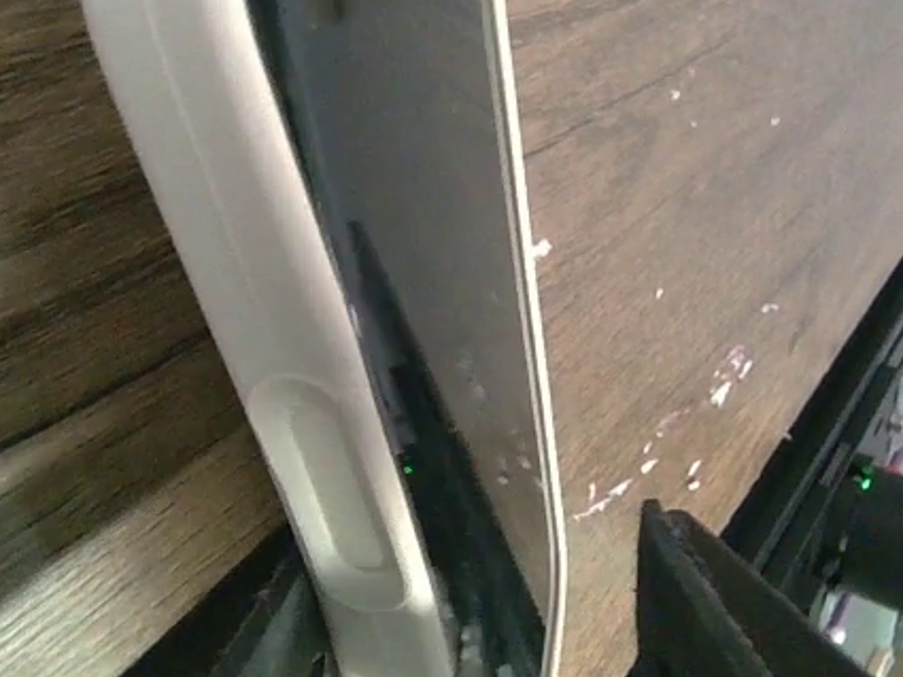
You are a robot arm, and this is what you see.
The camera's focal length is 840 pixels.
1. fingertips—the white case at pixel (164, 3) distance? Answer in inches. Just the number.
2.7
